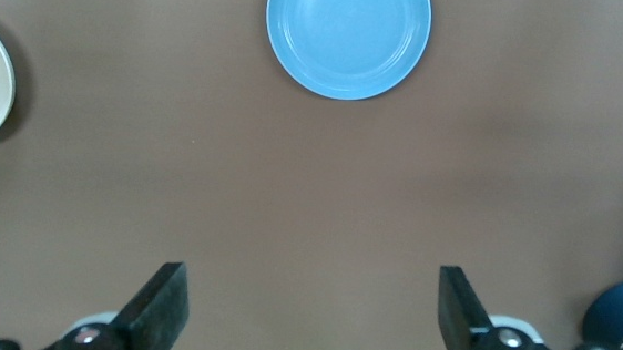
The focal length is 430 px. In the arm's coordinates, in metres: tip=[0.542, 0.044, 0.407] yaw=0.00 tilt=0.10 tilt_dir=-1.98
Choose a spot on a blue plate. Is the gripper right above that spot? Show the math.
Blue plate: pixel (348, 16)
Spot straight below the gripper: (346, 101)
Gap right in the picture ≈ 0.004 m
Gap up in the picture ≈ 0.110 m
Picture right, in the arm's axes = (cos(yaw), sin(yaw)) = (cos(0.00), sin(0.00)) = (1.000, 0.000)
Picture up, in the arm's axes = (-sin(yaw), cos(yaw)) = (0.000, 1.000)
Move = gap right · picture right + gap up · picture up = 0.004 · (1.000, 0.000) + 0.110 · (0.000, 1.000) = (0.004, 0.110) m
New position = tip + move = (0.542, 0.044) + (0.004, 0.110) = (0.546, 0.154) m
Length of the move = √(0.004² + 0.110²) = 0.110 m
Lined up (within 0.02 m)? 0.110 ≥ 0.02, so no
